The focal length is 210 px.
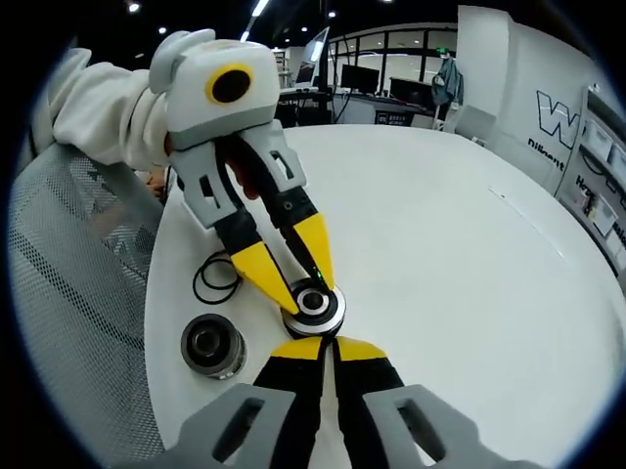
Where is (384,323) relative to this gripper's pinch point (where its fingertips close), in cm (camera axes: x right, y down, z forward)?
(4.0, -0.3, 0.7)

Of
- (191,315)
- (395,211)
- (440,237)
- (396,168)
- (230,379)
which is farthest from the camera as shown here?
(396,168)

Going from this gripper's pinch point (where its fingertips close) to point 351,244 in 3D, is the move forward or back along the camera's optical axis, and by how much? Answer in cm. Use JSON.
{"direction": "forward", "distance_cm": 6.5}

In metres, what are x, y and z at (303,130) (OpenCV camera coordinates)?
(-0.052, -0.300, 0.511)

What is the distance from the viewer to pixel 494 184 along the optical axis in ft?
1.185

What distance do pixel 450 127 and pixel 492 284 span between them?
7.732 ft

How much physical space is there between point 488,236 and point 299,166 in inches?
9.85

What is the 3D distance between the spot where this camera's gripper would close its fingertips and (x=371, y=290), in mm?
49

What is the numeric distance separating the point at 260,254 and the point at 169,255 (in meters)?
0.132

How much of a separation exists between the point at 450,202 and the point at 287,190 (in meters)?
0.251

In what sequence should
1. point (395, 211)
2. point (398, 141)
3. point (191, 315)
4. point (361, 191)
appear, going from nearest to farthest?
1. point (191, 315)
2. point (395, 211)
3. point (361, 191)
4. point (398, 141)

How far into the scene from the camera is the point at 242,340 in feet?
0.372

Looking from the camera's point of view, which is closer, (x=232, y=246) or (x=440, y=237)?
(x=232, y=246)

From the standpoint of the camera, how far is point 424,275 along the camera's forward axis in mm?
166

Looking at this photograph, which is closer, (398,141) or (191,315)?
(191,315)

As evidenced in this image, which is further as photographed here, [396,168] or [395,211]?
[396,168]

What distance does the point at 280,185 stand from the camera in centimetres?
13.0

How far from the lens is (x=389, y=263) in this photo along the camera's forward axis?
0.574 feet

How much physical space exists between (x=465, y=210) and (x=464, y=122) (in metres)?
2.167

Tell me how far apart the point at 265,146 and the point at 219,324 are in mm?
120

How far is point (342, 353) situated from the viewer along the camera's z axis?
87 mm

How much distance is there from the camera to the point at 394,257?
181mm

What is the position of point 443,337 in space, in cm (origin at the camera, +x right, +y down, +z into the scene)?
(8.9, 7.2, 12.2)

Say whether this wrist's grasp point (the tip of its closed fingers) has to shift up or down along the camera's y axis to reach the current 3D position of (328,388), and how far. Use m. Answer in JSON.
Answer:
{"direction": "down", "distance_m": 0.026}

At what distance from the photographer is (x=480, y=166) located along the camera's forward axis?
44.6 centimetres

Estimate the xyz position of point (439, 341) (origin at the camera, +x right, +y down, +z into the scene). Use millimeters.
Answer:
(84, 73, 120)

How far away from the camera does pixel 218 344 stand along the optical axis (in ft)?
0.325
